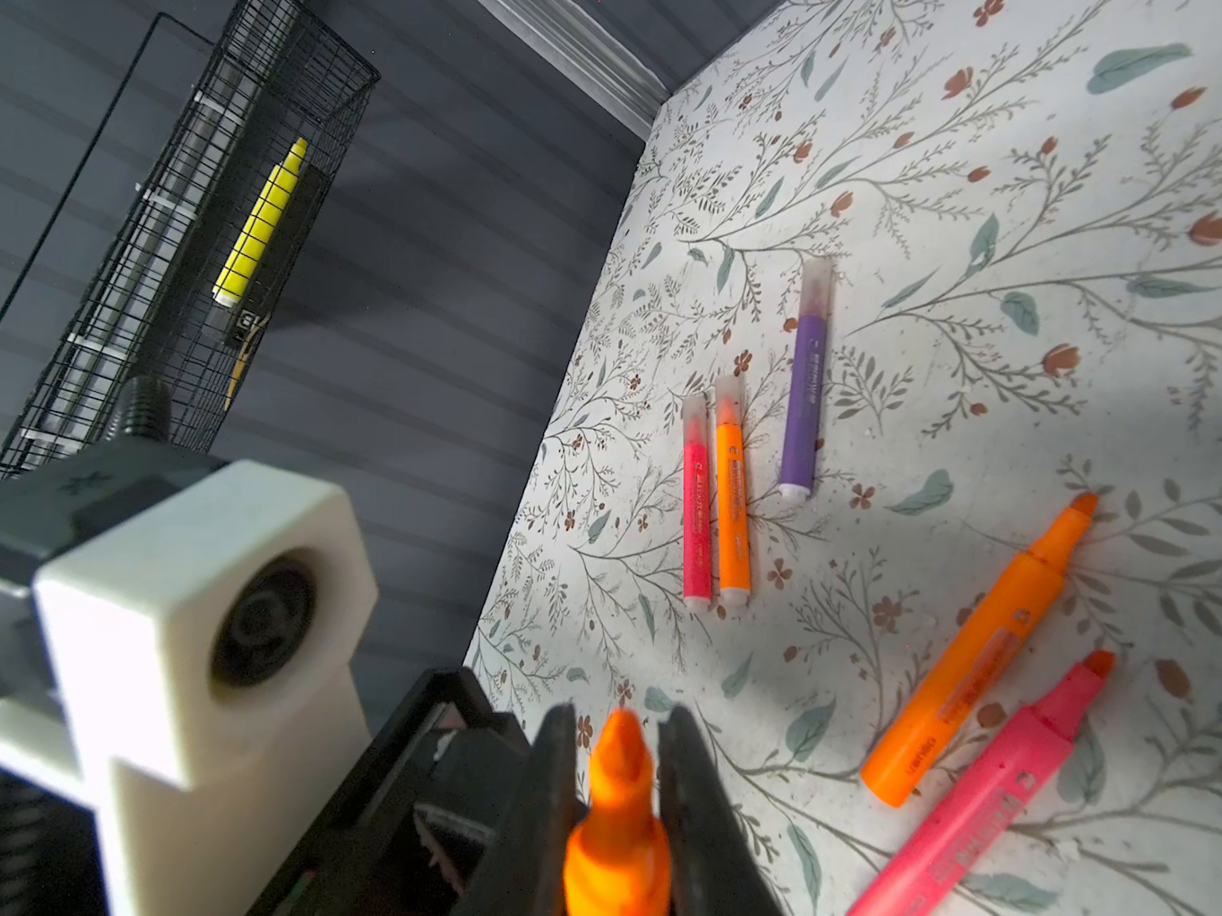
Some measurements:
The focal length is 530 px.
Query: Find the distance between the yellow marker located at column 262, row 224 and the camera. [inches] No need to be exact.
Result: 15 inches
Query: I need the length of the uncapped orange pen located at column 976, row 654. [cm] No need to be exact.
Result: 12 centimetres
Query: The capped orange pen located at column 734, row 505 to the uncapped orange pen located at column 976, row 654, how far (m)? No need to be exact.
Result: 0.13 metres
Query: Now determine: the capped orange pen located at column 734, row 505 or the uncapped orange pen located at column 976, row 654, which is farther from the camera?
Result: the capped orange pen
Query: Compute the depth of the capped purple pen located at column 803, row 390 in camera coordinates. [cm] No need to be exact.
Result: 28 centimetres
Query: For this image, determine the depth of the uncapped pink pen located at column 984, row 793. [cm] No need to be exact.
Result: 16 centimetres
